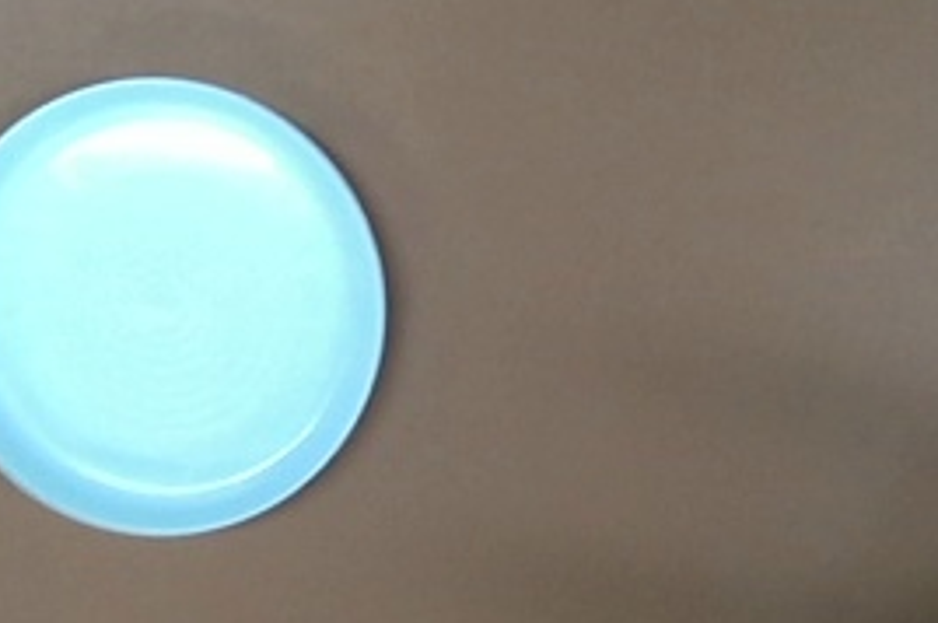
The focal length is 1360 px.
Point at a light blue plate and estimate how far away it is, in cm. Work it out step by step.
Pixel: (159, 292)
Edges: (157, 82), (157, 533)
Size in the image = 533 − 82 = 451 px
Real size ≈ 18.6 cm
Distance from the camera = focal length × real size / size in the image = 1360 × 18.6 / 451 = 56.1 cm
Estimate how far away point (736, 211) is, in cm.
55.0
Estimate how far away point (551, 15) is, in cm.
54.1
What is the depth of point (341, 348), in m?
0.557
